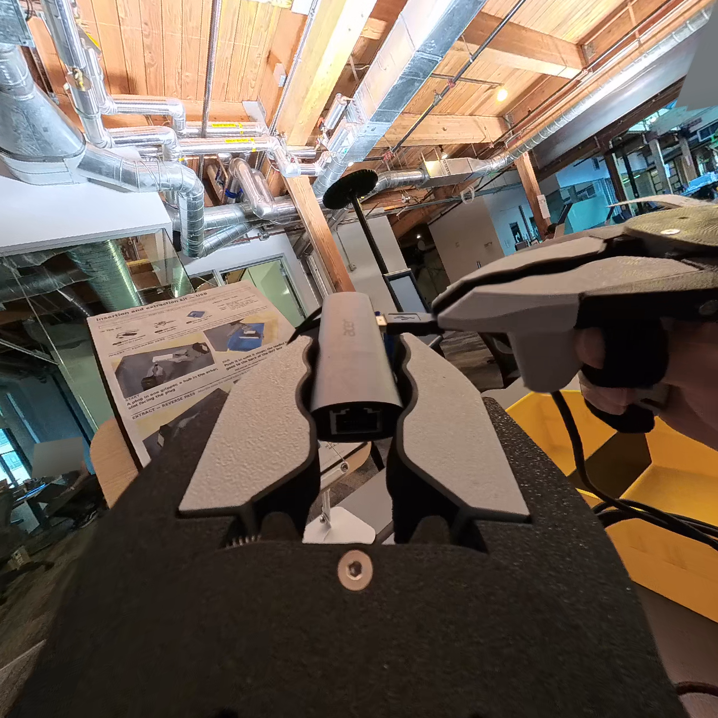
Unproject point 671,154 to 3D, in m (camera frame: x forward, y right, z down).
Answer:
(4.874, 5.055, -3.306)

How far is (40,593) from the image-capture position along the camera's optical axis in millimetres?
2602

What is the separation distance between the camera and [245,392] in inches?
3.63

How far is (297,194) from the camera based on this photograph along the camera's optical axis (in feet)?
10.18

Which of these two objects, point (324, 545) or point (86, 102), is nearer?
point (324, 545)

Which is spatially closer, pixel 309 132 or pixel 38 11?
pixel 38 11

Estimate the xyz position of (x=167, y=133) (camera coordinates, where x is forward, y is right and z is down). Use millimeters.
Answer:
(2166, -1378, -1620)

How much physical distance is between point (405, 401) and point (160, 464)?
70 millimetres

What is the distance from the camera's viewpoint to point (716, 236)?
12.0 cm

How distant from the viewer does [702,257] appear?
119 millimetres

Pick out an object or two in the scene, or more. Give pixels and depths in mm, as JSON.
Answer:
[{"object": "grey hub", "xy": [352, 357], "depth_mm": 112}]

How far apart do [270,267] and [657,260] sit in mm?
4933

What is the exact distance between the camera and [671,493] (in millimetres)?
358

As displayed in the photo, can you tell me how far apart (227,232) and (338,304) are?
3871 mm

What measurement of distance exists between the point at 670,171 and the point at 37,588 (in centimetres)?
974.0

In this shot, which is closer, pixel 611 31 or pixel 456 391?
pixel 456 391

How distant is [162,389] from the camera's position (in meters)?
0.43

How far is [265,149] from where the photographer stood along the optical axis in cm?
270.3
